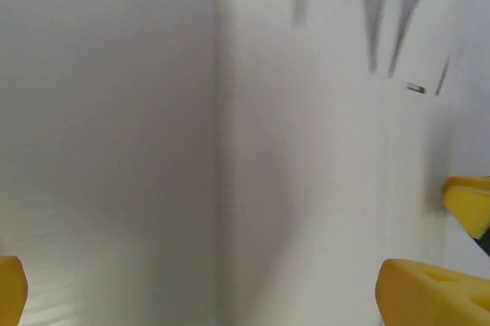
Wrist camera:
measured fingertip distance to the card @ (339, 155) ... 16 cm
